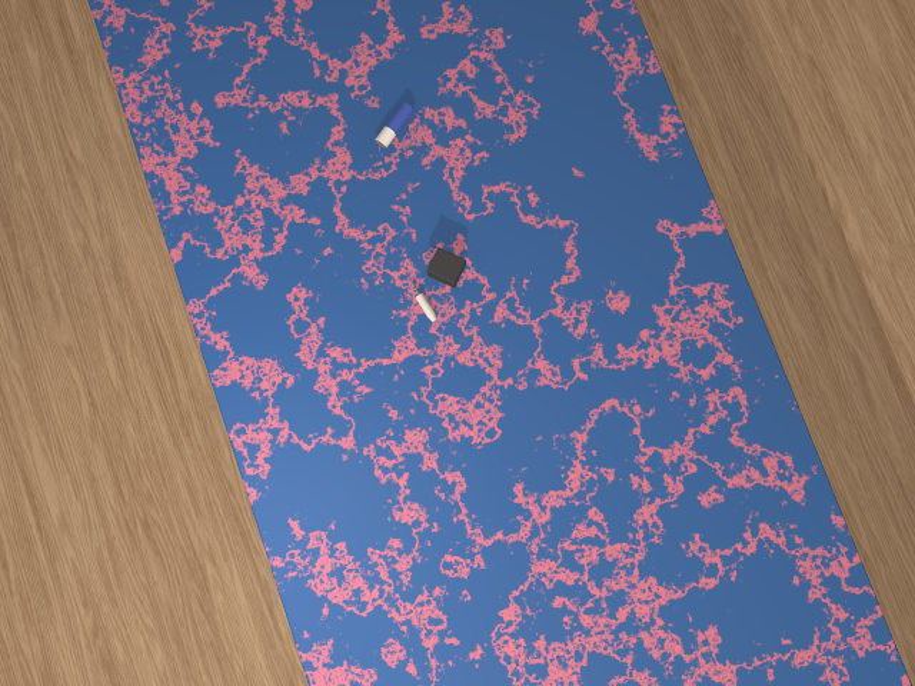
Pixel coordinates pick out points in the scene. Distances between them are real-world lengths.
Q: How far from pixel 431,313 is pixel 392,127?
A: 19.8cm
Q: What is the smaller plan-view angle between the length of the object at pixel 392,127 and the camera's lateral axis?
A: 55°
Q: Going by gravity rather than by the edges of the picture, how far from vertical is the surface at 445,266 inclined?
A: 90°
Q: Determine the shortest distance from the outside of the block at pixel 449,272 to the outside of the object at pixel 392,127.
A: 12.3cm
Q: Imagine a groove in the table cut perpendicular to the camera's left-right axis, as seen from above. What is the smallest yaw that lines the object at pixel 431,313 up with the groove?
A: 31°
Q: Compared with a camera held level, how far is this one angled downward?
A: 84°
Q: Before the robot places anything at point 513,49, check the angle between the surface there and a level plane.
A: 0°
